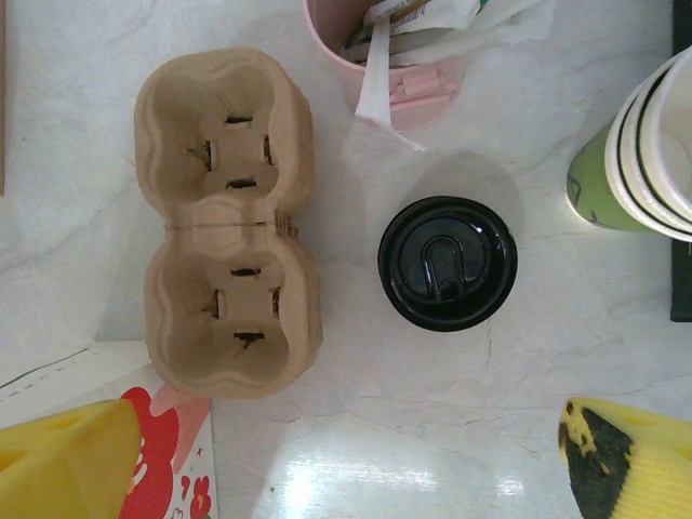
What translation, sideways and vertical only, points the jaws at the pink cup @ (424, 91)?
Approximately 43mm to the right and 54mm up.
Should the end effector go left or right so it's aligned with the black lid @ (448, 251)?
That's right.
How far must the end effector move forward until its tips are level with the pink cup @ (424, 91)?
180mm from the fingertips.
How far does the hand have to reach forward to get level with the black lid @ (448, 251)?
Something like 200mm.
